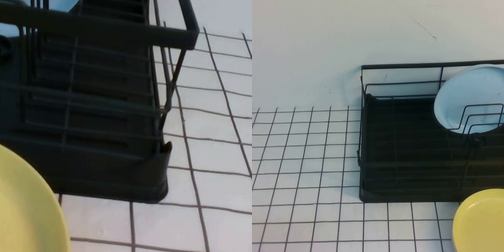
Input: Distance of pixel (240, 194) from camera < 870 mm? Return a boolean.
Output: True
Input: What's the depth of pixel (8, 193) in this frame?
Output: 296 mm.
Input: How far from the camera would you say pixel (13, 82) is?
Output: 412 mm.
